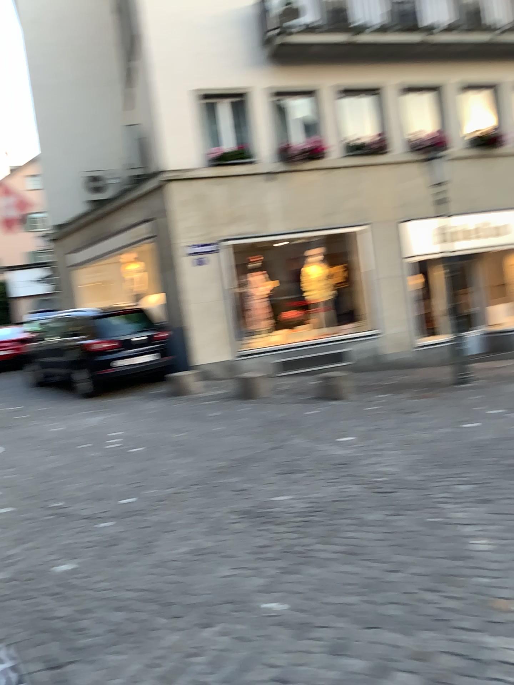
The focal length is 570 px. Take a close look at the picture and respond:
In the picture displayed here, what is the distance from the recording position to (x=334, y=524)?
3.70 metres

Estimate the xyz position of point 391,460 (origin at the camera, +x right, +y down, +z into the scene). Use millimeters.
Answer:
(1185, 1099, 4988)

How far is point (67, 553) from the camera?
3648mm

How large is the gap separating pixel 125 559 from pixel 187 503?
0.92m

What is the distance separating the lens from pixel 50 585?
323cm

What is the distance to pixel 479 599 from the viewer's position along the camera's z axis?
2.66 m

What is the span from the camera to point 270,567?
317cm

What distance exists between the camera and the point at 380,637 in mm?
2422

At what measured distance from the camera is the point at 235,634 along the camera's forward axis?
2551 millimetres

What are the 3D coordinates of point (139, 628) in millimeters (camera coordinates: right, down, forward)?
(-547, 1379, 2668)

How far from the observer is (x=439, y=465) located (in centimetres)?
471

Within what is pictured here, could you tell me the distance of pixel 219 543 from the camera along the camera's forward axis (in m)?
3.56

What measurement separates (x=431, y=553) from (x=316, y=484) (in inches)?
57.1

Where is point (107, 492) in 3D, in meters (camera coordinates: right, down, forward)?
(-1.25, 1.32, 4.77)
